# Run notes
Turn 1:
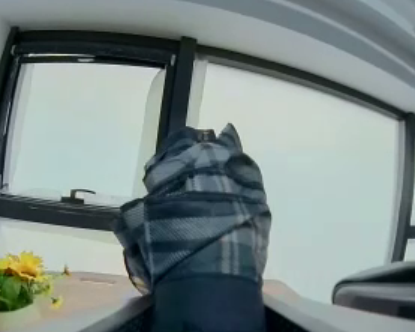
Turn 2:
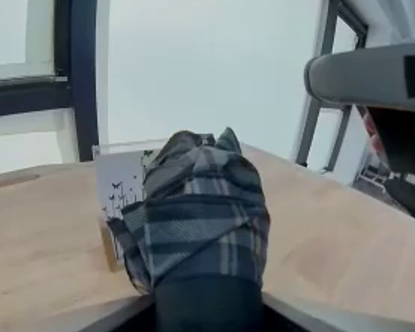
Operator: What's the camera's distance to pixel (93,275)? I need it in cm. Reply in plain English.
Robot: Approximately 22.2 centimetres.
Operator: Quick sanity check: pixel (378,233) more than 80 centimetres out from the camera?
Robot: no
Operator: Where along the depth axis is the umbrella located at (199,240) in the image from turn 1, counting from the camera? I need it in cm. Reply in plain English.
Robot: Somewhere near 8.2 centimetres.
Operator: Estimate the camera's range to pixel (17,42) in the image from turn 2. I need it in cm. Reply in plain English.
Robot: Estimated at 53.1 centimetres.
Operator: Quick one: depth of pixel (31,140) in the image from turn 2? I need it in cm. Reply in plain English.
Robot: The camera is 65.3 centimetres from pixel (31,140) in the image from turn 2.
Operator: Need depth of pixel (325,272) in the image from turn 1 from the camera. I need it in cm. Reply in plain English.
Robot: I'd say 118.8 centimetres.
